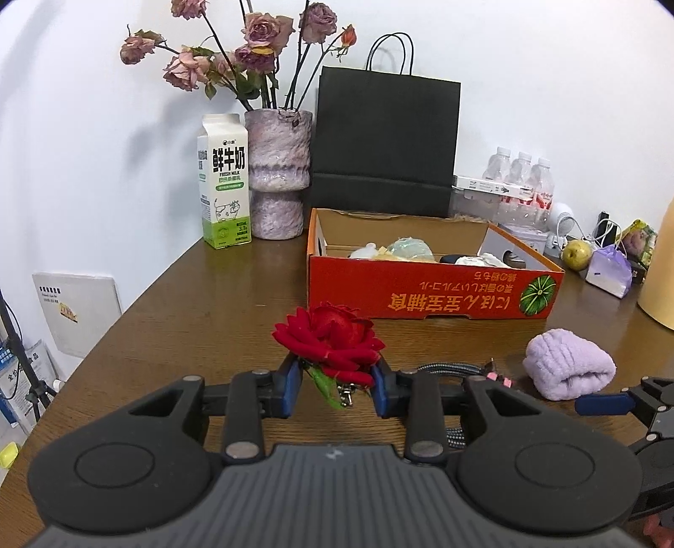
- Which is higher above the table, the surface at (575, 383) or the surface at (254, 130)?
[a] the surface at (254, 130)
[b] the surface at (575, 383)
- a
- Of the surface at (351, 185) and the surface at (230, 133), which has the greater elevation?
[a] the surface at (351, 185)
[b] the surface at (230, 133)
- b
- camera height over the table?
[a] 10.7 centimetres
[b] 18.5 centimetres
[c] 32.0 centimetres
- b
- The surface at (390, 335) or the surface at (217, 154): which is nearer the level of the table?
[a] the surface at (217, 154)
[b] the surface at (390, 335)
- b
